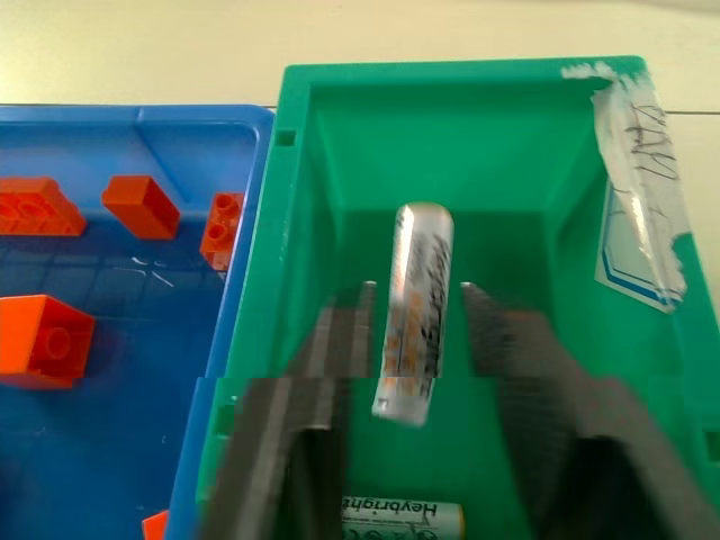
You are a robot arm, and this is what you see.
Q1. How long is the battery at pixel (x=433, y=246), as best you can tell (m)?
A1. The estimate for the length of the battery at pixel (x=433, y=246) is 0.058 metres.

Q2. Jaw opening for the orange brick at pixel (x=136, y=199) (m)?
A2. The real-world width of the orange brick at pixel (x=136, y=199) is close to 0.026 metres.

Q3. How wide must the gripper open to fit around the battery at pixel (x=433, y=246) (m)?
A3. The battery at pixel (x=433, y=246) is roughly 0.015 metres across.

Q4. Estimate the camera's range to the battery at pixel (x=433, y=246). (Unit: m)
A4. The battery at pixel (x=433, y=246) lies at roughly 0.120 metres from the camera.

